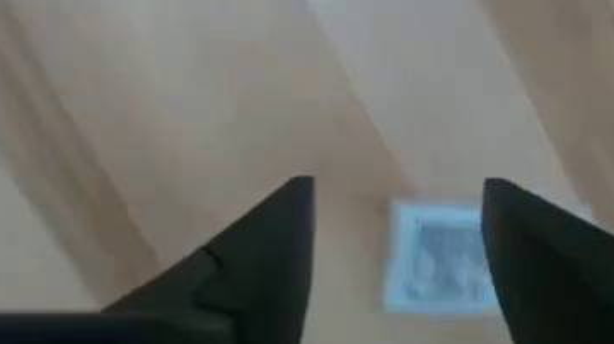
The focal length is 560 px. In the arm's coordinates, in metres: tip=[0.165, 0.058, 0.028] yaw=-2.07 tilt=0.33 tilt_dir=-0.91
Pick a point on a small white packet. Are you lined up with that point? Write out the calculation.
Small white packet: at (439, 283)
Spot straight below the gripper: (359, 154)
Error right in the image ~ 0.024 m
Error up in the image ~ -0.039 m
Image right, in the arm's axes = (cos(yaw), sin(yaw)) = (cos(-2.07), sin(-2.07)) = (-0.479, -0.878)
Image up, in the arm's axes = (-sin(yaw), cos(yaw)) = (0.878, -0.479)
Move = error right * image right + error up * image up = 0.024 * (-0.479, -0.878) + (-0.039) * (0.878, -0.479) = (-0.046, -0.002) m
Goal = tip + move = (0.165, 0.058) + (-0.046, -0.002) = (0.119, 0.056) m
Length of the move = sqrt((-0.046)**2 + (-0.002)**2) = 0.046 m
Lined up (within 0.02 m)? 0.046 >= 0.02, so no
